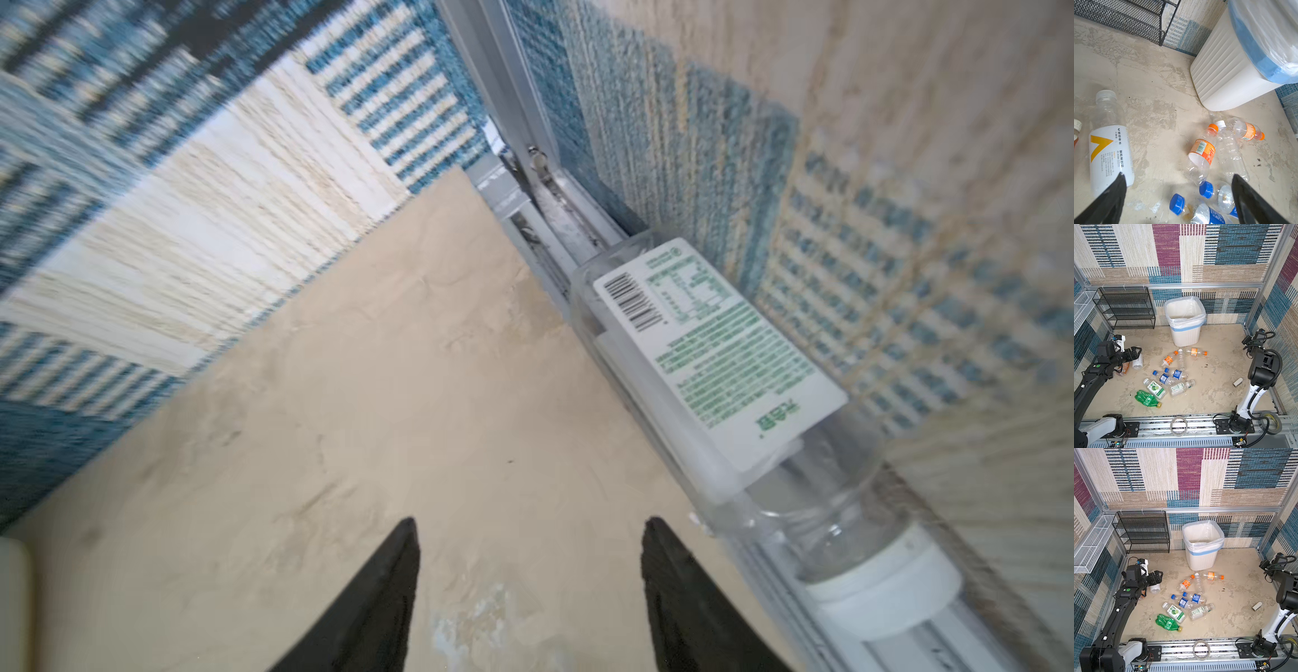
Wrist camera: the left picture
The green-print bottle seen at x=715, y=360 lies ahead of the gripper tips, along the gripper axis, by 6.8 cm.
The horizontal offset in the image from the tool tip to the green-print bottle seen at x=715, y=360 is 7.5 cm to the right.
